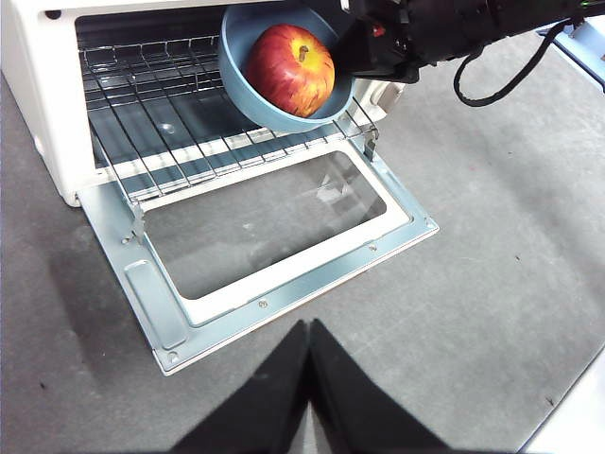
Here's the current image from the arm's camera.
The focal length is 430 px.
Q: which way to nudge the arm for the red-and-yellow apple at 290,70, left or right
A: Left
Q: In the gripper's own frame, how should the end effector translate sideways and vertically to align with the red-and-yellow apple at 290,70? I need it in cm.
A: 1.6 centimeters left and 6.8 centimeters up
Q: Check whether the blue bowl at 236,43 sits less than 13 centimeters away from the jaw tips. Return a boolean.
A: False
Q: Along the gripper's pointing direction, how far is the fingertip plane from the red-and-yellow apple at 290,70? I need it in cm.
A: 26.0 centimeters
